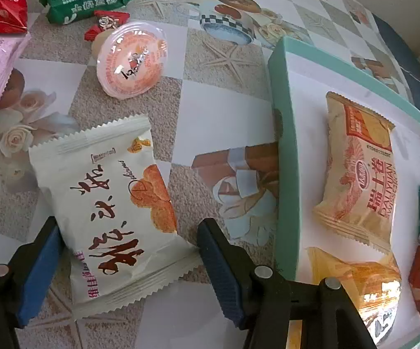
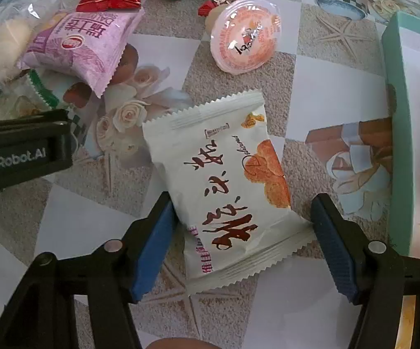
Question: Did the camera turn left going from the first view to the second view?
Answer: yes

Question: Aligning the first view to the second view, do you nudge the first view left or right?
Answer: right

